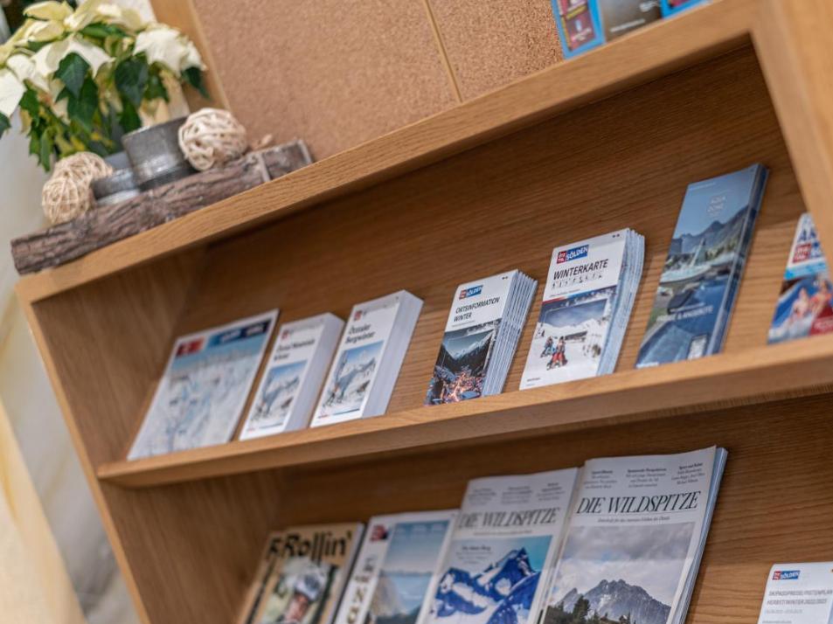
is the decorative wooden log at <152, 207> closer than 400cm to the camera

Yes.

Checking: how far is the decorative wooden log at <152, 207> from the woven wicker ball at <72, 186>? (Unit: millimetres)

162mm.

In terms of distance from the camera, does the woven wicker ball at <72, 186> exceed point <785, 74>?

Yes.

